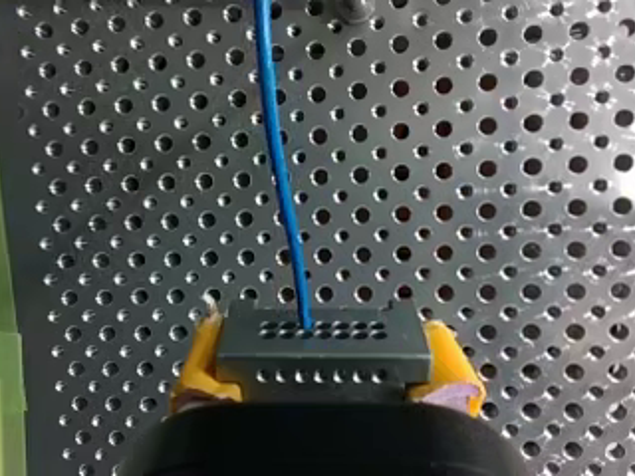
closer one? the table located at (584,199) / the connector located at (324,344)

the connector

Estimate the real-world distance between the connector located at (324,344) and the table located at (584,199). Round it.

about 21 cm

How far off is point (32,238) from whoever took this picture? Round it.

about 32 cm

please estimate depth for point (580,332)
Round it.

about 29 cm

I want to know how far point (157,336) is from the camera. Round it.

about 32 cm

